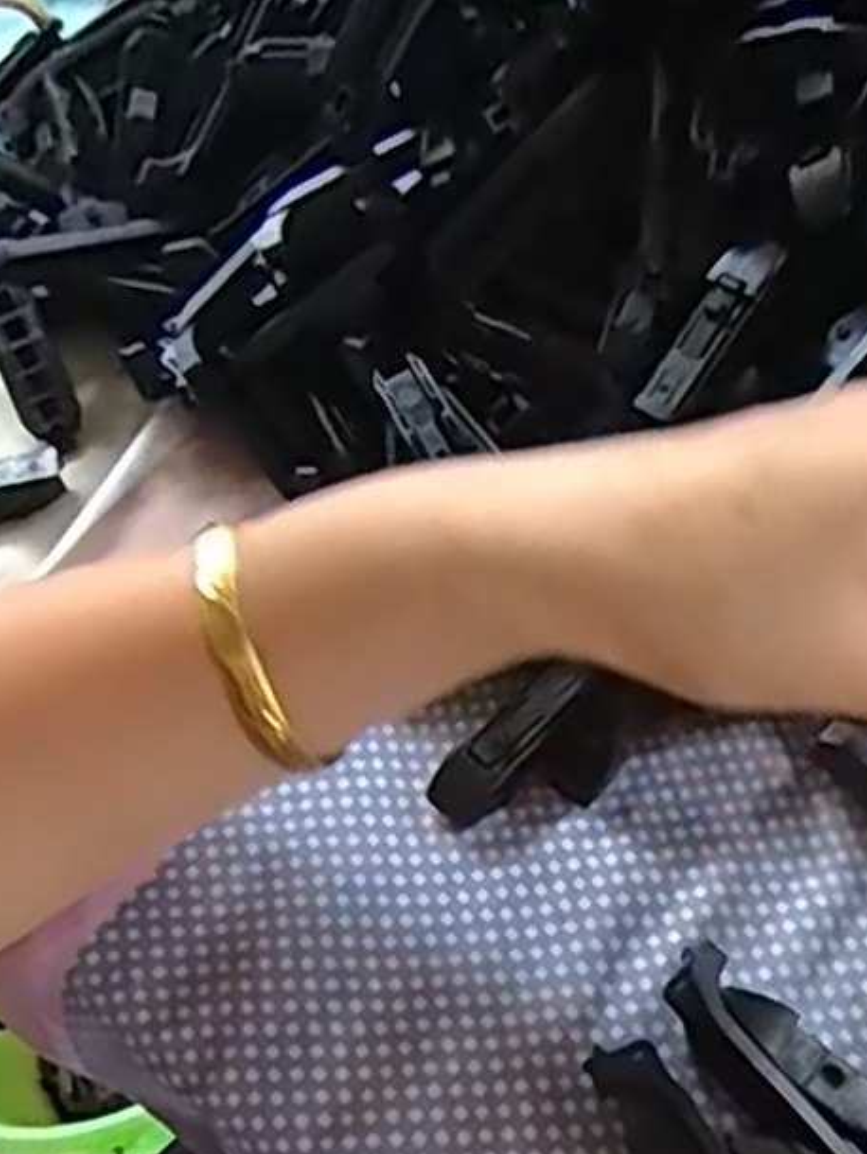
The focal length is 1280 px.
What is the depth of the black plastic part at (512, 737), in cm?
32.5
